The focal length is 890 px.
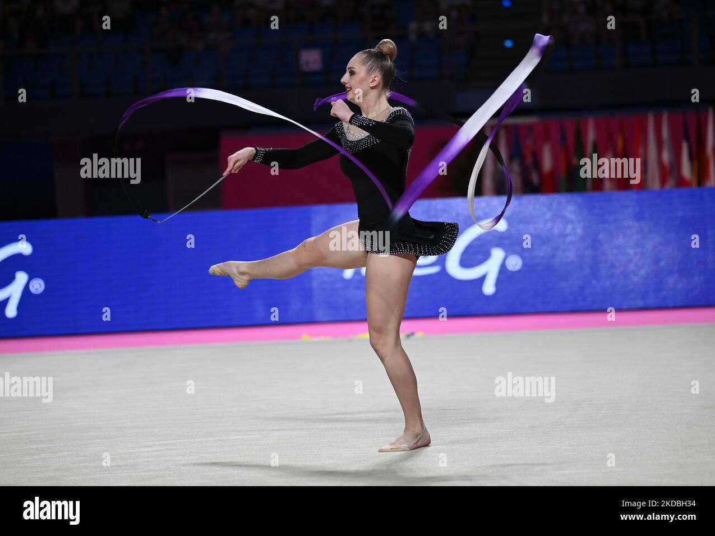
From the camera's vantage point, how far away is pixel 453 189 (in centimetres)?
1442

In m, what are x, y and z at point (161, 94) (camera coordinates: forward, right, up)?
(4.33, -0.95, 0.84)

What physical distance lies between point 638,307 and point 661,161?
528 cm

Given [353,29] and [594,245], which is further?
[353,29]

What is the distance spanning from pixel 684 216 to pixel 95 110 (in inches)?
374

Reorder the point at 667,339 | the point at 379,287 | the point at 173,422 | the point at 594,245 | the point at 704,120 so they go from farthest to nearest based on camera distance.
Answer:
the point at 704,120 → the point at 594,245 → the point at 667,339 → the point at 173,422 → the point at 379,287

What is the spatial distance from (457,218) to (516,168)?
493 centimetres

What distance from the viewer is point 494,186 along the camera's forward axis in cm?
1467

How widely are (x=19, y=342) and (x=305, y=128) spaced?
23.9 ft

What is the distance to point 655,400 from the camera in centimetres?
509

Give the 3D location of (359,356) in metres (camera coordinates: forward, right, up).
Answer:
(7.71, 0.02, -0.77)

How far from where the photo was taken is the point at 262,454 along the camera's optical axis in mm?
4134

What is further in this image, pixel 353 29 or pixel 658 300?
pixel 353 29

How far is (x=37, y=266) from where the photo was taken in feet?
33.8

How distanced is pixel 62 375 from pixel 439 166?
15.3 feet

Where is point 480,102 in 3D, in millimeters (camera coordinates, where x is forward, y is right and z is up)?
(14464, 1989, 2674)

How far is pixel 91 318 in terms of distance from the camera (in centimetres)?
1037

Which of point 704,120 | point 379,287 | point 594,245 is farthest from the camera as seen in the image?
point 704,120

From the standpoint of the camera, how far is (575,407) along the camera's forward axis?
502 centimetres

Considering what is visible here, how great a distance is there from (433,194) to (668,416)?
10460 mm

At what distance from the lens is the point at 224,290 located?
10.3 m

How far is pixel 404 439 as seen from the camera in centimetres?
414
